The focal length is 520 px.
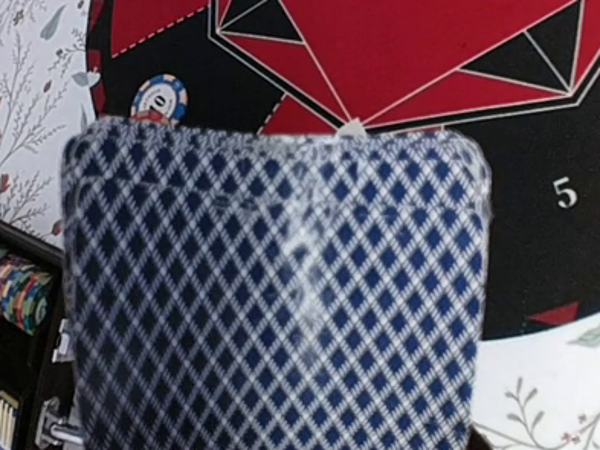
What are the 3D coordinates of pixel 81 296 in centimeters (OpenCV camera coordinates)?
(-2.8, 1.0, 6.3)

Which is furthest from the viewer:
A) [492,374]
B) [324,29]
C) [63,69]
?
[63,69]

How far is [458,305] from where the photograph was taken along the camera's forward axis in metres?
0.071

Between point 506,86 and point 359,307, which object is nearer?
point 359,307

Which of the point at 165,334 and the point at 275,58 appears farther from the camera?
the point at 275,58

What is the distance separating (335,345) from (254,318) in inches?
0.45

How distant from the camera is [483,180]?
0.238ft

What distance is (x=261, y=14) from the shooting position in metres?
0.290

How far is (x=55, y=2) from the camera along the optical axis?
1.189 ft

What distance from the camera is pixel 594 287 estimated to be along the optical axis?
21.0cm

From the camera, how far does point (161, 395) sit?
6.5 centimetres

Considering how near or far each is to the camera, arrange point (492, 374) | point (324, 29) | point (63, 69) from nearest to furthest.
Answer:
point (492, 374) < point (324, 29) < point (63, 69)

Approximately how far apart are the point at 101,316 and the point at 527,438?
215mm

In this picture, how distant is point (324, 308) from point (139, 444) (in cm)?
3.1

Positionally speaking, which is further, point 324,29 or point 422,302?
point 324,29

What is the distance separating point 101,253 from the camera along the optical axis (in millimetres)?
63

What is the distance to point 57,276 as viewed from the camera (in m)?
0.275

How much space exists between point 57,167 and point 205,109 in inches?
4.87

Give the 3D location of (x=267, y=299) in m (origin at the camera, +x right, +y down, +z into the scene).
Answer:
(-0.004, 0.010, 0.067)

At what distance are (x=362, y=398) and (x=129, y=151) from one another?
0.045 metres

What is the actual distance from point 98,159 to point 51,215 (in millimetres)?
298

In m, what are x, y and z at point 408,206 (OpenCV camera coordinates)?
(0.015, -0.002, 0.070)

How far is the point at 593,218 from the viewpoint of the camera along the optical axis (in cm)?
21.5
